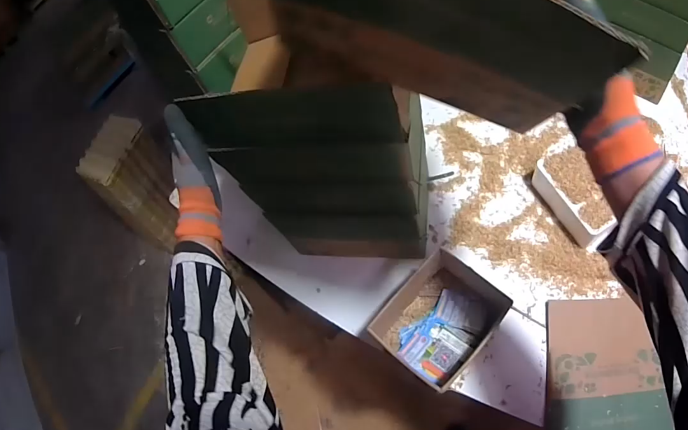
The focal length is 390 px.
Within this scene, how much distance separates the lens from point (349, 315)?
2.311ft

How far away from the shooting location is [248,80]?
0.495 meters

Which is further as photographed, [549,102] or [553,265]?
[553,265]

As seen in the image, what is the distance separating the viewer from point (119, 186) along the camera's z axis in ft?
4.886

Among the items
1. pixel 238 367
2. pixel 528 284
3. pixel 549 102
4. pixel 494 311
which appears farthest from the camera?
pixel 528 284

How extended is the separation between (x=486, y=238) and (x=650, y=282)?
47.2 cm

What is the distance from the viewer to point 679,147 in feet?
2.242

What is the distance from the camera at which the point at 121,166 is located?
142.3cm

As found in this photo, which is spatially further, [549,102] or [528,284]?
[528,284]

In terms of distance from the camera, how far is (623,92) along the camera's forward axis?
0.233 meters

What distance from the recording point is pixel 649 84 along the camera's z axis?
724mm

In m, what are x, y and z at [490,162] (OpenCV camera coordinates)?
(0.309, -0.111, 0.784)

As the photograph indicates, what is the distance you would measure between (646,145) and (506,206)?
513mm

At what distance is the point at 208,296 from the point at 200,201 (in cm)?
10.3

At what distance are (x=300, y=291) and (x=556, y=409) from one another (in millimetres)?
514

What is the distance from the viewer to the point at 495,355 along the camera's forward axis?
0.609 m

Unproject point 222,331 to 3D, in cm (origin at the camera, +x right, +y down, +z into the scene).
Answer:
(-12.0, 11.2, 35.5)

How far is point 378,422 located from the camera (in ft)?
4.372

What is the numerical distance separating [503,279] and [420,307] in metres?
0.166

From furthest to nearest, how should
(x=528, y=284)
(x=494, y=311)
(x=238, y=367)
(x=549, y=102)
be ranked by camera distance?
(x=528, y=284) → (x=494, y=311) → (x=238, y=367) → (x=549, y=102)

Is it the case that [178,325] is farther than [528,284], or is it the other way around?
[528,284]

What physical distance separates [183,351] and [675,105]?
116.8cm

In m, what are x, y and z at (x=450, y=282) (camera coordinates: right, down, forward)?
(0.179, 0.117, 0.649)
